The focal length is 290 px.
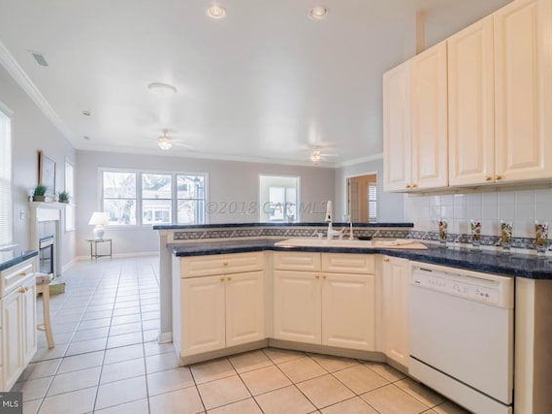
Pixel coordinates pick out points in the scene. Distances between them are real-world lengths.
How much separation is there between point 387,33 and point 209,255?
7.83ft

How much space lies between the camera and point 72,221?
6204 millimetres

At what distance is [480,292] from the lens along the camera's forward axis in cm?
158

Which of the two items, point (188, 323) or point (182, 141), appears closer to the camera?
point (188, 323)

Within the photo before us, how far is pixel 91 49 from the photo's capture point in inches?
103

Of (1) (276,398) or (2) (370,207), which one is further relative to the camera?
(2) (370,207)

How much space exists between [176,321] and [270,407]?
102cm

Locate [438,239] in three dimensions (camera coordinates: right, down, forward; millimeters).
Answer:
(1349, 276, 2436)

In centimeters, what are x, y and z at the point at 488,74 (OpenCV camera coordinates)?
(133, -83, 184)

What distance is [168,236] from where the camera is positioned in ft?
8.37

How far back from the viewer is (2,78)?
2842mm

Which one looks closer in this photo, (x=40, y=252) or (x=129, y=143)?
(x=40, y=252)

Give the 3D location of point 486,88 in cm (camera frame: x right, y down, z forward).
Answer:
(132, -74, 185)

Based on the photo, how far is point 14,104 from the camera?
10.3 feet

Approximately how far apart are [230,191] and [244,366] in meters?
6.39

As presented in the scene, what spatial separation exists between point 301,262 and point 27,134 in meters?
3.91

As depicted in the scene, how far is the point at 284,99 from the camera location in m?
3.92

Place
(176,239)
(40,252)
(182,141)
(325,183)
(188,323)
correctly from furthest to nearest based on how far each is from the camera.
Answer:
(325,183)
(182,141)
(40,252)
(176,239)
(188,323)

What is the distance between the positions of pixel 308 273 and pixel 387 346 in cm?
77

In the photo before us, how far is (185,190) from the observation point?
7.76 meters

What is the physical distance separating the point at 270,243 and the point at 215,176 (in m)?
5.85

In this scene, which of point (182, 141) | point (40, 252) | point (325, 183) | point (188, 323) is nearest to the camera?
point (188, 323)

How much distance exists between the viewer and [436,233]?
2.47 m
